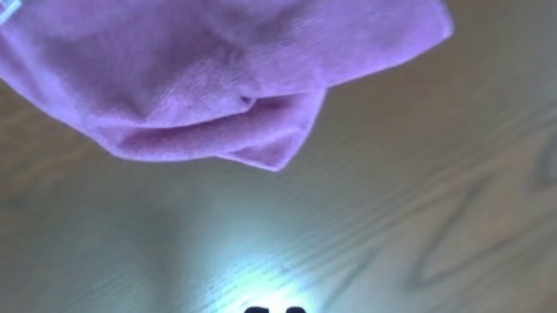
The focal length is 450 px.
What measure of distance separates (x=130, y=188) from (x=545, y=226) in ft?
1.155

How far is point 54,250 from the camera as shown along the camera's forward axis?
318 mm

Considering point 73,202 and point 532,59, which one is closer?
point 73,202

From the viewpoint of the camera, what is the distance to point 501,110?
1.212 feet

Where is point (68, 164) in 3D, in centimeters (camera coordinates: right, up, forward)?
(-14.8, -0.6, 31.2)

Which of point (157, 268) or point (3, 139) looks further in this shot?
point (157, 268)

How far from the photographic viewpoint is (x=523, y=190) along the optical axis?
1.261 ft

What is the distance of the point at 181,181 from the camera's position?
0.328 metres

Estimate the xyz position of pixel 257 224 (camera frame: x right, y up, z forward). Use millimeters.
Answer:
(-17, -52, 344)

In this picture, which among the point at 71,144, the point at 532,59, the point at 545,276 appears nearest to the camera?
the point at 71,144

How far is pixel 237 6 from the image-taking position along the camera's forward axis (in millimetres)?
298

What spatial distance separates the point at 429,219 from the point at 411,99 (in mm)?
101

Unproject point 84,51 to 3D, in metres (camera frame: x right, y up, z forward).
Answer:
(-0.126, 0.068, 0.291)

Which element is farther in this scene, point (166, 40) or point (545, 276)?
point (545, 276)

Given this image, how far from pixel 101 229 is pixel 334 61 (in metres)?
0.203

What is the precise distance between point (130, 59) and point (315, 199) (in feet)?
0.551

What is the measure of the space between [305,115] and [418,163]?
0.358 ft

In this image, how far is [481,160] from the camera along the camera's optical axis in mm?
373

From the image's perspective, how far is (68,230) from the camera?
1.042ft

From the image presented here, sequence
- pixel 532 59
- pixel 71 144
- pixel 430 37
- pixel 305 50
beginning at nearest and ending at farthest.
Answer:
pixel 305 50 < pixel 71 144 < pixel 430 37 < pixel 532 59

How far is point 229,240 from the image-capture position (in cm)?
34.1

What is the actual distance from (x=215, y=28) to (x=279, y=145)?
0.299 ft

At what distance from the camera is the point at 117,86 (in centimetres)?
28.6
